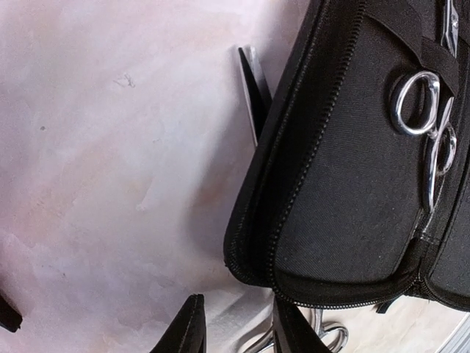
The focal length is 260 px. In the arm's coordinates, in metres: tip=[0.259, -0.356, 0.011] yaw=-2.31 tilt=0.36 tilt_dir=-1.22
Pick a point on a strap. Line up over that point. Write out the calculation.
Strap: at (395, 15)
Going straight down, the gripper lands at: (237, 300)
Offset right in the picture ≈ 0.062 m
Offset up in the picture ≈ 0.115 m
Picture right, in the arm's axes = (cos(yaw), sin(yaw)) = (cos(-2.31), sin(-2.31)) = (-0.674, -0.739)
Picture up, in the arm's axes = (-sin(yaw), cos(yaw)) = (0.739, -0.674)
Move = offset right × picture right + offset up × picture up = 0.062 × (-0.674, -0.739) + 0.115 × (0.739, -0.674) = (0.043, -0.123) m
Goal = tip + move = (0.259, -0.356) + (0.043, -0.123) = (0.302, -0.479) m
Distance to move = √(0.043² + (-0.123)²) = 0.130 m
Lined up already (within 0.02 m)? 0.130 ≥ 0.02, so no
